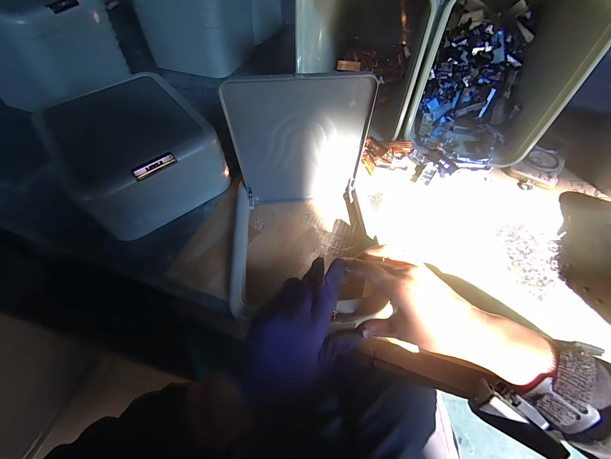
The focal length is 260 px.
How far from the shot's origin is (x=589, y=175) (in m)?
0.467

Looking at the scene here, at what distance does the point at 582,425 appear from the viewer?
0.638 feet

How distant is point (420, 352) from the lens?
0.315 metres

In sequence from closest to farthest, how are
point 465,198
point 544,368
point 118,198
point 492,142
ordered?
point 544,368 < point 118,198 < point 465,198 < point 492,142

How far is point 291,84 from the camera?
28.2cm

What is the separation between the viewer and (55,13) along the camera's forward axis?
50.0cm

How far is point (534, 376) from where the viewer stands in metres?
0.214

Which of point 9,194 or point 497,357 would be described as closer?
point 497,357

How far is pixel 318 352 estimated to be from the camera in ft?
0.903

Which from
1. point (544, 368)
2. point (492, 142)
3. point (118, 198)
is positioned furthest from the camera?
point (492, 142)

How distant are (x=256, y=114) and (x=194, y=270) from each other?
236 mm

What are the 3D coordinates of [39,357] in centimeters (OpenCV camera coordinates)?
(-53.0, 25.4, 51.7)

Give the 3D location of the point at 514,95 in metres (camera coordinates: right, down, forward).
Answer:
(0.439, -0.283, 0.550)

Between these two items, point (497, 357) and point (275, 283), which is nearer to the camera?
point (497, 357)

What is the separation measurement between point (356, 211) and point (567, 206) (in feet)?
1.157

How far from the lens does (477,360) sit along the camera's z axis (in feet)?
0.791

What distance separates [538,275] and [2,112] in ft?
3.888

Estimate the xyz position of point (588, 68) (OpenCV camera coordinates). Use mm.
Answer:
(386, -220, 357)

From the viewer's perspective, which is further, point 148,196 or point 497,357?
point 148,196

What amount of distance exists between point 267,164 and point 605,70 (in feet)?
3.368

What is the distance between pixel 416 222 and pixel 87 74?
769mm

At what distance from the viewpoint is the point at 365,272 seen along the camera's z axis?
0.920 feet

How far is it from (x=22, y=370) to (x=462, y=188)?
921 mm
